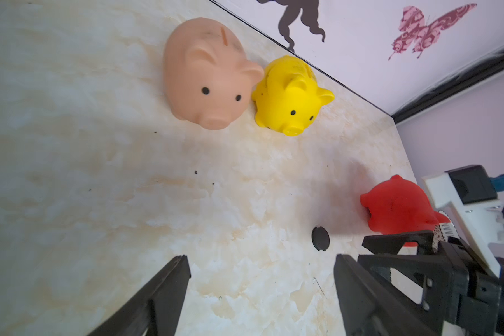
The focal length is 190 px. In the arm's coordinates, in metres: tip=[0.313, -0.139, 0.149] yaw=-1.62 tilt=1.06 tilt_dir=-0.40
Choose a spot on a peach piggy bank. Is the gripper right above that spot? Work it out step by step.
Peach piggy bank: at (210, 75)
Where the gripper would land: (190, 268)
Offset right in the picture ≈ -0.032 m, after correcting for the viewing angle (in raw pixels, the point is right of the landing spot)
Offset up in the picture ≈ 0.157 m
Picture right, in the arm's axes = (cos(yaw), sin(yaw)) = (cos(-1.62), sin(-1.62)) = (-0.049, -0.999)
Picture up, in the arm's axes = (-sin(yaw), cos(yaw)) = (0.999, -0.049)
Move = offset right · picture right + offset up · picture up = -0.032 · (-0.049, -0.999) + 0.157 · (0.999, -0.049) = (0.158, 0.024) m
Target = tip + move = (0.313, -0.139) + (0.158, 0.024) = (0.471, -0.115) m
Length of the move = √(0.158² + 0.024²) = 0.160 m
Lined up (within 0.02 m)? 0.160 ≥ 0.02, so no
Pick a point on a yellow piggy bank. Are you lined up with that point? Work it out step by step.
Yellow piggy bank: at (288, 96)
Where the gripper would land: (190, 268)
Offset right in the picture ≈ 0.077 m
Offset up in the picture ≈ 0.196 m
Picture right, in the arm's axes = (cos(yaw), sin(yaw)) = (cos(-1.62), sin(-1.62)) = (-0.049, -0.999)
Picture up, in the arm's axes = (-sin(yaw), cos(yaw)) = (0.999, -0.049)
Move = offset right · picture right + offset up · picture up = 0.077 · (-0.049, -0.999) + 0.196 · (0.999, -0.049) = (0.192, -0.087) m
Target = tip + move = (0.313, -0.139) + (0.192, -0.087) = (0.505, -0.226) m
Length of the move = √(0.192² + (-0.087)²) = 0.211 m
Lined up (within 0.02 m)? 0.211 ≥ 0.02, so no
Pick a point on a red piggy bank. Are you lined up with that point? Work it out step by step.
Red piggy bank: at (396, 202)
Where the gripper would land: (190, 268)
Offset right in the picture ≈ 0.338 m
Offset up in the picture ≈ 0.100 m
Picture right, in the arm's axes = (cos(yaw), sin(yaw)) = (cos(-1.62), sin(-1.62)) = (-0.049, -0.999)
Picture up, in the arm's axes = (-sin(yaw), cos(yaw)) = (0.999, -0.049)
Move = offset right · picture right + offset up · picture up = 0.338 · (-0.049, -0.999) + 0.100 · (0.999, -0.049) = (0.083, -0.343) m
Target = tip + move = (0.313, -0.139) + (0.083, -0.343) = (0.396, -0.482) m
Length of the move = √(0.083² + (-0.343)²) = 0.353 m
Lined up (within 0.02 m)? 0.353 ≥ 0.02, so no
